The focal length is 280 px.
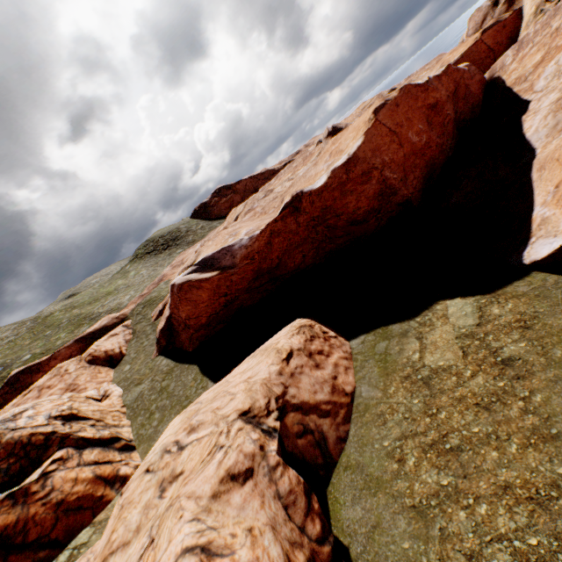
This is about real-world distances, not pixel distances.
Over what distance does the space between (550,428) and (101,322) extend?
3821 centimetres

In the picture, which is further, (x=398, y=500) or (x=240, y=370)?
(x=240, y=370)

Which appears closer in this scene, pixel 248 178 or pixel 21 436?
pixel 21 436

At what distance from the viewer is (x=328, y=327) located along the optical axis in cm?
1705

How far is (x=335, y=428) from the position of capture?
1172cm

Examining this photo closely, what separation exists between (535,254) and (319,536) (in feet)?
50.5

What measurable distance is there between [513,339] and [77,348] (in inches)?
1451

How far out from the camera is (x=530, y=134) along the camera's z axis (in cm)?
1895

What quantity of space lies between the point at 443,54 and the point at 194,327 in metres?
82.9

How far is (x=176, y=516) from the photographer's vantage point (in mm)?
8297

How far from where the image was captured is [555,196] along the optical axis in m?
14.4

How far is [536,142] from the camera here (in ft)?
59.8

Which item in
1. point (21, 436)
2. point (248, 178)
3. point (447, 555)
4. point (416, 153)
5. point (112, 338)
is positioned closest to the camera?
point (447, 555)

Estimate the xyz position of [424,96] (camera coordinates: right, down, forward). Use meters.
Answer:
(11.72, -15.09, 22.94)

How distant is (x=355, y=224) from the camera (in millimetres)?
22734

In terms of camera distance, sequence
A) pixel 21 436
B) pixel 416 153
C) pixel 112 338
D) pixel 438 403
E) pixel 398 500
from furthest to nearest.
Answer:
1. pixel 112 338
2. pixel 416 153
3. pixel 21 436
4. pixel 438 403
5. pixel 398 500

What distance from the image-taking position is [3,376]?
3494 centimetres

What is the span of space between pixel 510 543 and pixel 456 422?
340 cm

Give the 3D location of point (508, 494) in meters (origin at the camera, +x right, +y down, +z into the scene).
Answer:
(6.51, 6.11, 8.03)

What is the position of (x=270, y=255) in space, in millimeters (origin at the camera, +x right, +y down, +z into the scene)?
(-768, -1971, 21375)

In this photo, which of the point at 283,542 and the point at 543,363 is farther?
the point at 543,363

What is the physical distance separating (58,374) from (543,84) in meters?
47.3

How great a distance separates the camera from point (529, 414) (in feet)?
30.8
